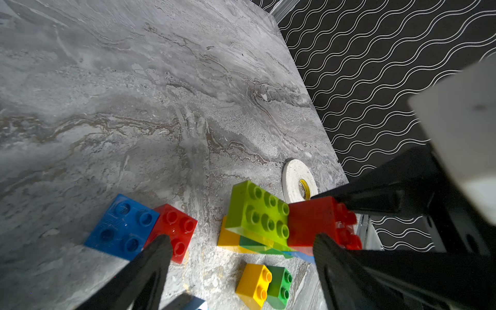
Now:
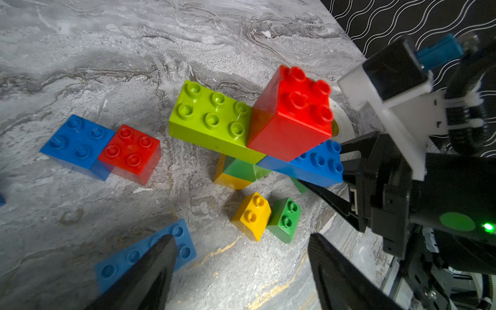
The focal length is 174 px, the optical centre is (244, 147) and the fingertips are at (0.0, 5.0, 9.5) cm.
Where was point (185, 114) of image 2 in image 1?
[254, 221]
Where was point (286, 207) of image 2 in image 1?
[283, 278]
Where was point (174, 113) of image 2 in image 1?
[245, 216]
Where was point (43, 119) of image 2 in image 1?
[54, 178]
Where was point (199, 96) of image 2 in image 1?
[259, 199]
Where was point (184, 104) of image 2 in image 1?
[253, 210]
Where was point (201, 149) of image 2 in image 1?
[214, 214]
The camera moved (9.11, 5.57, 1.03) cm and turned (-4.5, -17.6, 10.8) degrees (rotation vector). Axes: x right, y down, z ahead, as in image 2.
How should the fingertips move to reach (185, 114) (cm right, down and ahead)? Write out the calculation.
Match in image 1: (254, 221)
Lens distortion: small
Without the rotation = (254, 221) rotated by (4.5, 17.6, -10.8) degrees = (323, 202)
Disparity in x = 323 - 185 = 138 px
Pixels from centre = 323 - 244 = 79 px
Depth = (focal length × move right - pixels from centre × move ahead) / disparity = (174 × 9.11 - 79 × 1.03) / 138 = (1585.14 - 81.37) / 138 = 1503.77 / 138 = 10.9 cm
Right of the camera ≈ -3.7 cm
Down from the camera ≈ -1.9 cm
From the fingertips = (right, down, depth) - fingertips = (-3.7, -1.9, 10.9) - (0.0, 5.0, 9.5) = (-3.7, -6.9, 1.4) cm
Between the fingers? no
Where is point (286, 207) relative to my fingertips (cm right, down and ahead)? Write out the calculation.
Match in image 1: (283, 278)
Lens distortion: small
Without the rotation = (283, 278) rotated by (4.5, 17.6, -10.8) degrees = (367, 260)
Disparity in x = 367 - 286 = 81 px
Pixels from centre = 367 - 244 = 123 px
Depth = (focal length × move right - pixels from centre × move ahead) / disparity = (174 × 9.11 - 123 × 1.03) / 81 = (1585.14 - 126.69) / 81 = 1458.45 / 81 = 18.0 cm
Right of the camera ≈ 4.4 cm
Down from the camera ≈ 5.9 cm
From the fingertips = (right, down, depth) - fingertips = (4.4, 5.9, 18.0) - (0.0, 5.0, 9.5) = (4.4, 0.9, 8.5) cm
Between the fingers? no
